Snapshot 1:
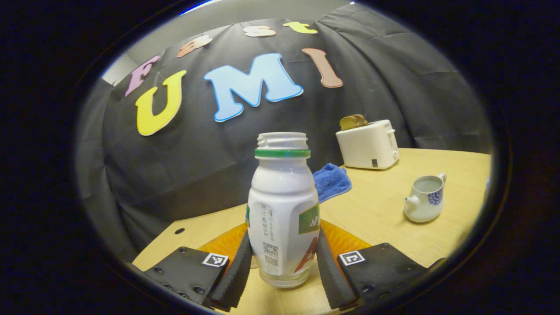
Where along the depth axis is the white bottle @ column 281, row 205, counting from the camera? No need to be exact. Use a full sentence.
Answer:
Along the camera's viewing axis, the white bottle @ column 281, row 205 is 3 inches out.
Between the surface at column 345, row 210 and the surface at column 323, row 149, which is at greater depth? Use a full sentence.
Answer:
Of the two, the surface at column 345, row 210 and the surface at column 323, row 149, the farther is the surface at column 323, row 149.
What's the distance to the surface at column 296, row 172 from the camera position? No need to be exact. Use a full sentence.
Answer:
The range from the camera to the surface at column 296, row 172 is 3 inches.
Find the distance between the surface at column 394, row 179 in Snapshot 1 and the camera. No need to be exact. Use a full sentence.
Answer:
The z-distance from the camera to the surface at column 394, row 179 in Snapshot 1 is 11 inches.
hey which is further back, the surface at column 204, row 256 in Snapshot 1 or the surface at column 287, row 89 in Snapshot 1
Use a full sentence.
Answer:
Between the surface at column 287, row 89 in Snapshot 1 and the surface at column 204, row 256 in Snapshot 1, the one that lies farther from the camera is the surface at column 287, row 89 in Snapshot 1.
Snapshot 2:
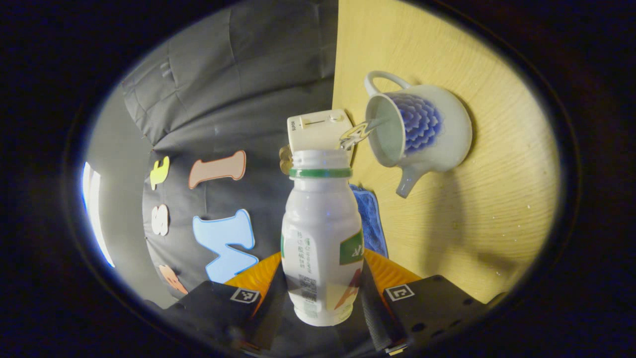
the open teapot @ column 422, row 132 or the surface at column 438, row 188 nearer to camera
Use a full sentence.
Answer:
Looking at the open teapot @ column 422, row 132 and the surface at column 438, row 188, what sits nearer the lens is the open teapot @ column 422, row 132.
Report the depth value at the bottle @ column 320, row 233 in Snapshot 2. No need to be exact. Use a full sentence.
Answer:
From the look of it, the bottle @ column 320, row 233 in Snapshot 2 is 3 inches from the camera.
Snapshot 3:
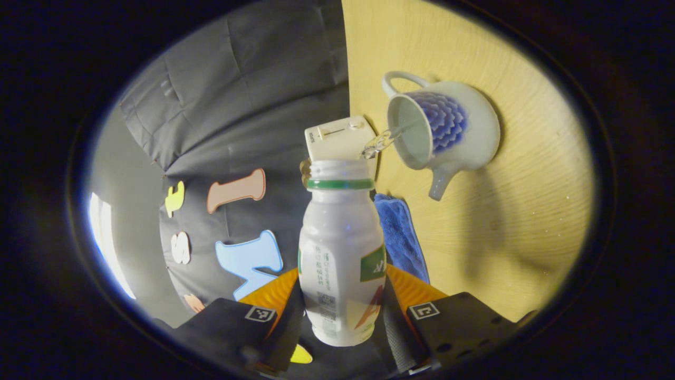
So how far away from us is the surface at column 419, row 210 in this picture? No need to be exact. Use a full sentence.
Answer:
The surface at column 419, row 210 is at a depth of 11 inches.
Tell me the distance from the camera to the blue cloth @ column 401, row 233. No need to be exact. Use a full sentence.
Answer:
The depth of the blue cloth @ column 401, row 233 is 13 inches.
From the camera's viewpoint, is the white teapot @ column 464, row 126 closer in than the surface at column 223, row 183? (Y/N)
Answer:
Y
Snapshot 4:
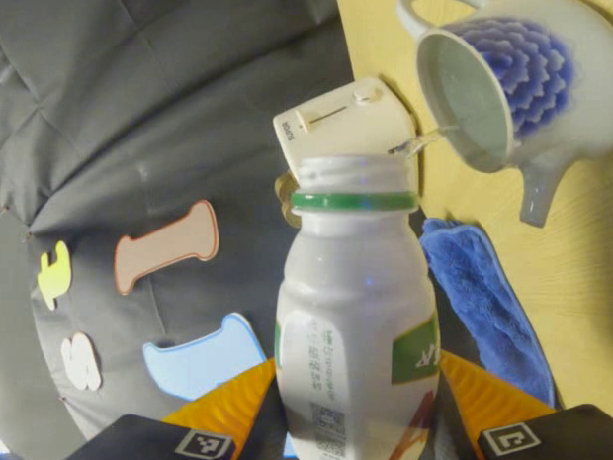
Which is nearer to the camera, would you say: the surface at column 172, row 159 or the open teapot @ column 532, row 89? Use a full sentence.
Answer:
Checking the surface at column 172, row 159 against the open teapot @ column 532, row 89, the one with less depth is the open teapot @ column 532, row 89.
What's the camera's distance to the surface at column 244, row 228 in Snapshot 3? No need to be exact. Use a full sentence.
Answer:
The surface at column 244, row 228 in Snapshot 3 is at a depth of 22 inches.
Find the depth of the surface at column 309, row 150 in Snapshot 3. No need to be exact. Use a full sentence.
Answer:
From where the picture was taken, the surface at column 309, row 150 in Snapshot 3 is about 14 inches away.
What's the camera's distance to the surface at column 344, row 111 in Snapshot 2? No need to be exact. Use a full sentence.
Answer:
In camera coordinates, the surface at column 344, row 111 in Snapshot 2 has a depth of 14 inches.
